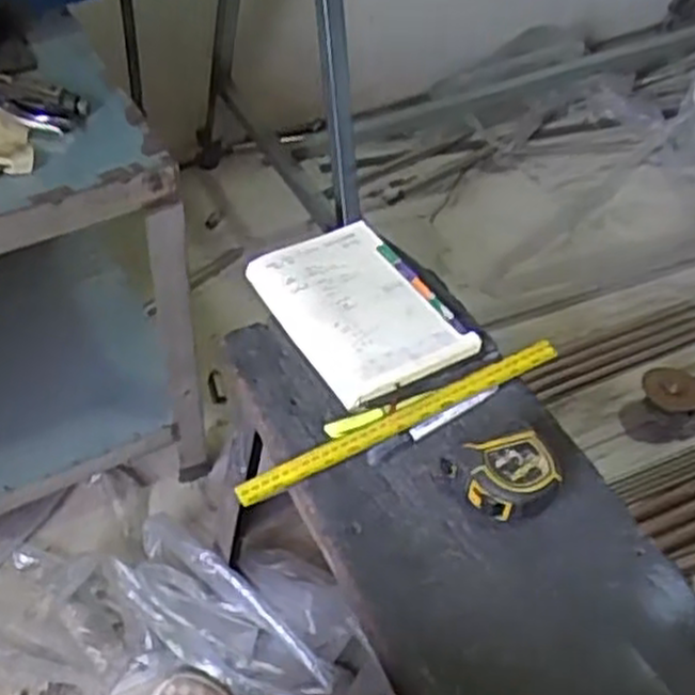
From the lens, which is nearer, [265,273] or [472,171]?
[265,273]

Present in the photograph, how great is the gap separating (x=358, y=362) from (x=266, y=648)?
42.3cm

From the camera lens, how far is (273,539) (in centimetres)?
111.2

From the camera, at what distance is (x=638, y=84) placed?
164.3 centimetres

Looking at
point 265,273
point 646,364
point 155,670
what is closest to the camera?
point 265,273

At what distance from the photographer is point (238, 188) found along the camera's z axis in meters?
1.59

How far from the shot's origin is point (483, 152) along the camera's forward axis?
1658 millimetres

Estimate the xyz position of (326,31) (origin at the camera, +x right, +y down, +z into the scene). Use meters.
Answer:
(-0.029, -0.421, 1.138)

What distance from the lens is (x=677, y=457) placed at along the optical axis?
4.043 feet

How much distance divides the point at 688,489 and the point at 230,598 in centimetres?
64.2

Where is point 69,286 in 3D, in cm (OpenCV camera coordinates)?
(-40.1, -8.8, 120.5)

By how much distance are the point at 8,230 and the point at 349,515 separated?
392 millimetres

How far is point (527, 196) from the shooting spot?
1.58m

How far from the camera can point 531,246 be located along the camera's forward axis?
4.884 ft

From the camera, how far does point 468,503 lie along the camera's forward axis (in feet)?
2.38

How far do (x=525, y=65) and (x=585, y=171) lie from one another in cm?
22.9

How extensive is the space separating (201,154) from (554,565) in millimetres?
1185

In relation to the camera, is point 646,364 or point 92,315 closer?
point 92,315

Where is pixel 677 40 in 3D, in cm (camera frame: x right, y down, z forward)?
(56.1, -52.5, 149.9)

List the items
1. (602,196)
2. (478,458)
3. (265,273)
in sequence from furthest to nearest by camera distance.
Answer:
(602,196)
(265,273)
(478,458)

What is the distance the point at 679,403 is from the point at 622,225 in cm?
43.8

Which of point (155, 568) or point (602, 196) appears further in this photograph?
point (602, 196)

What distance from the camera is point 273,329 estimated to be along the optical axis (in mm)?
849
